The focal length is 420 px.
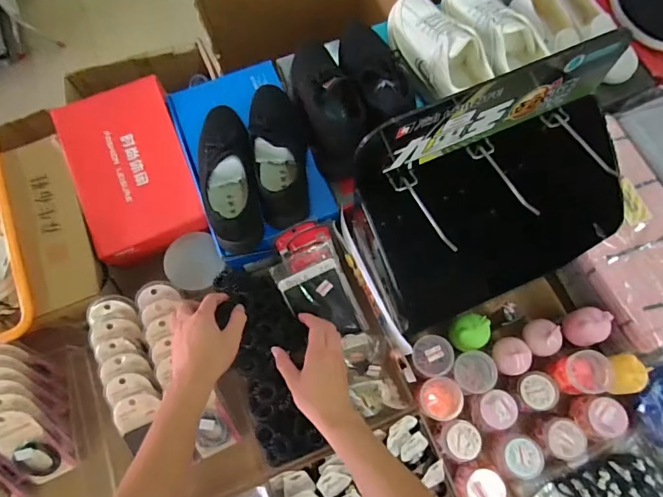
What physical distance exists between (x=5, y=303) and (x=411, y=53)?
30.62 inches

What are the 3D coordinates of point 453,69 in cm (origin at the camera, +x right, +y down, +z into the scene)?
(20.9, -30.6, 72.3)

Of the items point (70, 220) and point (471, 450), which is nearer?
point (471, 450)

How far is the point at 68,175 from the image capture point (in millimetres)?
719

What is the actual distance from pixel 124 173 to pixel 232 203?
8.69 inches

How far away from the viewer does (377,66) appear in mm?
643

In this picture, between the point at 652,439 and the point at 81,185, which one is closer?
the point at 652,439

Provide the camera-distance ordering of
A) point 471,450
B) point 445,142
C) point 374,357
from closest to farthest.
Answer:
point 445,142 < point 471,450 < point 374,357

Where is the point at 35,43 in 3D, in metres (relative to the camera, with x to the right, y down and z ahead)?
(-1.545, -1.070, 2.217)

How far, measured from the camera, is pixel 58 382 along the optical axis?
69.1cm

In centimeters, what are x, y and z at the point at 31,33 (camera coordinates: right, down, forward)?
(-155.4, -111.4, 220.1)

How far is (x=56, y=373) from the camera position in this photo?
2.280 feet

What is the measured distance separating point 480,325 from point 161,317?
0.469m

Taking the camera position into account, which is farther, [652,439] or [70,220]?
[70,220]

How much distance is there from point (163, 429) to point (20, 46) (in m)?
2.598

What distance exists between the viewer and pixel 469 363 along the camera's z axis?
0.624 m

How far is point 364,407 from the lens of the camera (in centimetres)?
64.3

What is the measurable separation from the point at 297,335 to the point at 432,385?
0.712 ft

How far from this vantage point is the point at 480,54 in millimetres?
664

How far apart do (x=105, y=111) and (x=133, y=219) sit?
7.66 inches

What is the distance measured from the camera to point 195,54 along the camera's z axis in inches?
46.76

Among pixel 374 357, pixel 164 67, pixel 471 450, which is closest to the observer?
pixel 471 450

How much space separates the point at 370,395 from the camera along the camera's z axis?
649 millimetres
